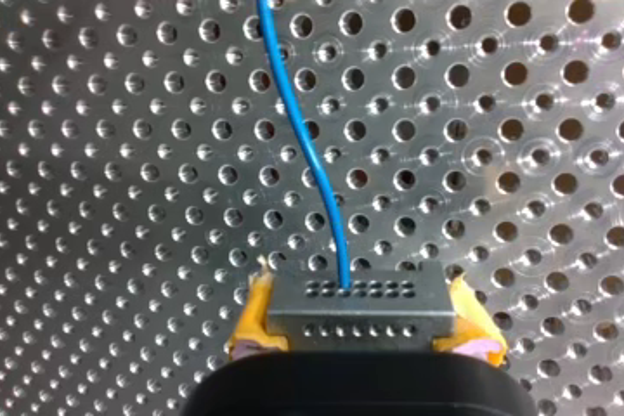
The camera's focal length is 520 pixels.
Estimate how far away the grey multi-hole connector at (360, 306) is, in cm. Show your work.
Physical size ≈ 4.3 cm
Opposite edges: (269, 306), (451, 306)
Apparent size = 451 - 269 = 182 px
Depth = focal length * physical size / apparent size = 520 * 4.3 / 182 = 12.3 cm
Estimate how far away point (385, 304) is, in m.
0.123
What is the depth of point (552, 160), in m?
0.194
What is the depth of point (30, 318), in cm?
29.6
